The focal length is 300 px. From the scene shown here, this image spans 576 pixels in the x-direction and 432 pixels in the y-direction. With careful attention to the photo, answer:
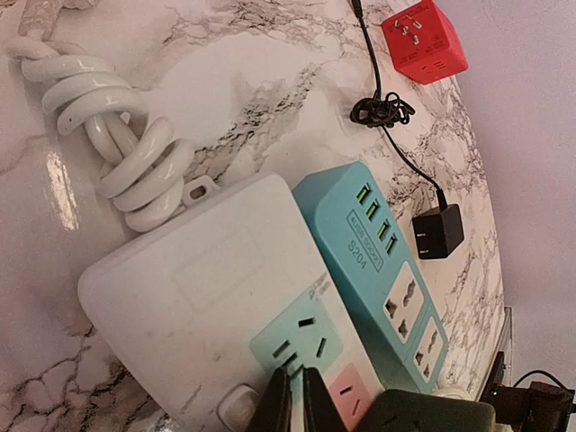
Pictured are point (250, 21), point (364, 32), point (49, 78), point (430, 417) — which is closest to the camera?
point (49, 78)

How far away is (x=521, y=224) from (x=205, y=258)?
55.4cm

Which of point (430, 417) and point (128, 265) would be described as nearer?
point (128, 265)

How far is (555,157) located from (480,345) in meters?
0.323

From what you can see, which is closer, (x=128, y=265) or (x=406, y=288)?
(x=128, y=265)

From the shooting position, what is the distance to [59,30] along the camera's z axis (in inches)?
3.12

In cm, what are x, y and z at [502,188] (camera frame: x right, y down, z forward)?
(36.3, -5.8, 44.1)

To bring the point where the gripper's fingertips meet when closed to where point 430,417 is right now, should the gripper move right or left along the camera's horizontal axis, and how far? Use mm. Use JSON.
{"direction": "right", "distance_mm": 57}

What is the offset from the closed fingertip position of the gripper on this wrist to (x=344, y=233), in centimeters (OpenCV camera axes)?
(2.0, -4.8, 3.1)

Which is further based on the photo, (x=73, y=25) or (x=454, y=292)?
(x=454, y=292)

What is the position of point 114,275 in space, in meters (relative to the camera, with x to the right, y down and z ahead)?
(-0.045, 0.014, 0.067)

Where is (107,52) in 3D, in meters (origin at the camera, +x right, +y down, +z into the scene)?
(-0.075, -0.068, 0.094)

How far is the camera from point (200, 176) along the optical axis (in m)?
0.118

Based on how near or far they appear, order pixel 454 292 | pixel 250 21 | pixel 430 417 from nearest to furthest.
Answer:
pixel 430 417 < pixel 250 21 < pixel 454 292

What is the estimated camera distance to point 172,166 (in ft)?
0.260

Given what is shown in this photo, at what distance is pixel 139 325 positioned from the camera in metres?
0.069

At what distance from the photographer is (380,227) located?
0.468ft

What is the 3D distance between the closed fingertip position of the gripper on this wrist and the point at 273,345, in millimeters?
15

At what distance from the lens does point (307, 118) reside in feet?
0.533

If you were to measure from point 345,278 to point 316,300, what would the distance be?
0.064 feet

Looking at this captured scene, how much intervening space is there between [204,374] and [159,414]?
4.1 cm

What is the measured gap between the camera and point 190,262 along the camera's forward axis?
8.1 centimetres

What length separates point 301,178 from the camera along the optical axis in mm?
154

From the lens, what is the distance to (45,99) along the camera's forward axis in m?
0.065

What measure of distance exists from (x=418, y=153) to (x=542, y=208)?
1.140 ft

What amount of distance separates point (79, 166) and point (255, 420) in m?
0.097

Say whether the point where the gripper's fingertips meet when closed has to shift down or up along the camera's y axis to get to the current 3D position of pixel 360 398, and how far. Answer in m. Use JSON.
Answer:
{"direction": "down", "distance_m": 0.028}
